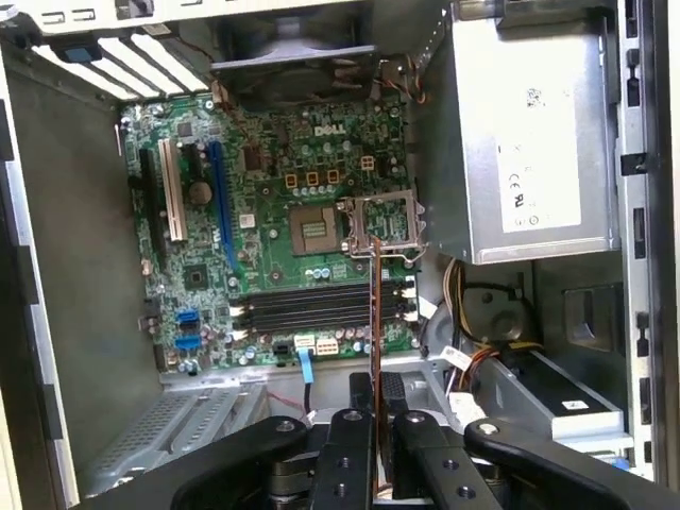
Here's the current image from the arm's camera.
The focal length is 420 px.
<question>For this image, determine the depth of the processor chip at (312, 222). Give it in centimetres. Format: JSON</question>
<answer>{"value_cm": 36.9}</answer>
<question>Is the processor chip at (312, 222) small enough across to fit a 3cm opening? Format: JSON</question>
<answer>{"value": false}</answer>
